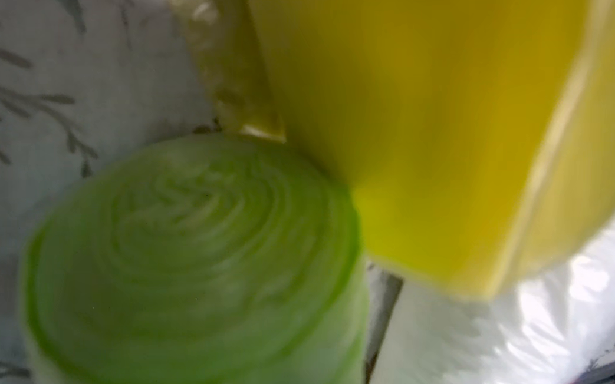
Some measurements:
From the lens, the surface at x=12, y=93 is about 5 cm away.
In the real scene, the surface at x=12, y=163 and the surface at x=12, y=93 are separated by 1 cm, point to point.
In terms of distance to the camera, between the surface at x=424, y=356 and the surface at x=12, y=163 the larger belongs to the surface at x=424, y=356.
The surface at x=611, y=362 has a depth from the camera of 28 cm.
From the viewpoint of this photo, the surface at x=134, y=50 is 6 cm away.
The depth of the surface at x=117, y=21 is 6 cm.
The depth at the surface at x=26, y=29 is 5 cm.
The surface at x=424, y=356 and the surface at x=117, y=21 are 11 cm apart.
